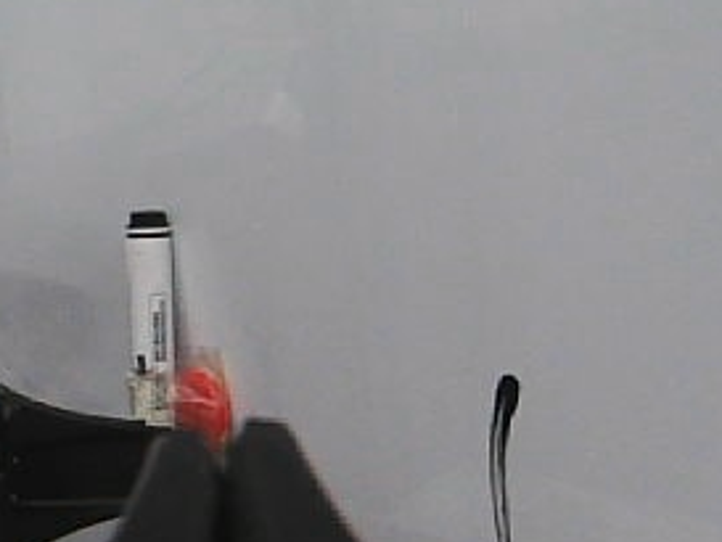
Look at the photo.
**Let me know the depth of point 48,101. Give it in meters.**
0.473 meters

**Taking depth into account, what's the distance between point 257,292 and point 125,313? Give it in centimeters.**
7.5 centimeters

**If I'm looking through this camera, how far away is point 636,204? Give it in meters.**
0.324 meters

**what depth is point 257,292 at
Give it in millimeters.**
424 millimeters

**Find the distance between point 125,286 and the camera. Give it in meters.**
0.472 meters

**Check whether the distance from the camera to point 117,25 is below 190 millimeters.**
No

